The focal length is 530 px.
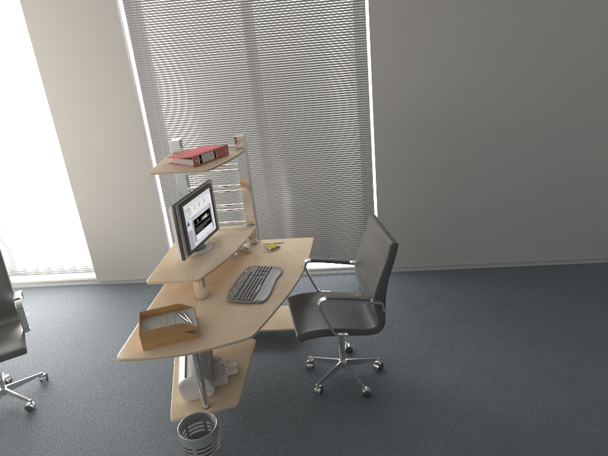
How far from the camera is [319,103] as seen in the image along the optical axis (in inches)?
176

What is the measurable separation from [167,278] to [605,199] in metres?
3.71

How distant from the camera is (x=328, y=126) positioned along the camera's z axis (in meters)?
4.54

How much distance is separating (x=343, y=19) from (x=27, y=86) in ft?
9.17

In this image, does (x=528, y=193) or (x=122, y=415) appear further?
(x=528, y=193)

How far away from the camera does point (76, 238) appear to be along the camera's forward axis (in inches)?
204

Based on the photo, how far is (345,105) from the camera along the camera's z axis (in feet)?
14.6

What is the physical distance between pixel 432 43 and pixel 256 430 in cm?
313

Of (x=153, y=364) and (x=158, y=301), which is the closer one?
(x=158, y=301)

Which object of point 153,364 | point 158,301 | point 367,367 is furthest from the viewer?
point 153,364

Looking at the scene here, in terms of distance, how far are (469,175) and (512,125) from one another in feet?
1.72

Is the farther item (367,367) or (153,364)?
(153,364)

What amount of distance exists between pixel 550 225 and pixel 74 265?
455 centimetres

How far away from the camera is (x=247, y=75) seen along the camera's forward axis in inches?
174

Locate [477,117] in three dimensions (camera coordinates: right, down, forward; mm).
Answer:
(1432, -908, 4341)

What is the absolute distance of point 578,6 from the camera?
3.96 metres

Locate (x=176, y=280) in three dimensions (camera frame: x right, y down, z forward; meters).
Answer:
(-0.78, 0.32, 3.21)

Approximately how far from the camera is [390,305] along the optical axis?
4390mm

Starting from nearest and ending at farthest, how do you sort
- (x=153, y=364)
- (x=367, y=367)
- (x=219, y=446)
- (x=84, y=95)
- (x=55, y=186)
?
(x=219, y=446)
(x=367, y=367)
(x=153, y=364)
(x=84, y=95)
(x=55, y=186)

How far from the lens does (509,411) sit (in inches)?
125

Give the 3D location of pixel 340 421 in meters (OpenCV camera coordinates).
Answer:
(0.22, 1.18, 3.22)

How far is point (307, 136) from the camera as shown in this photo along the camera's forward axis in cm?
459

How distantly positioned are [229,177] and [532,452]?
10.5ft
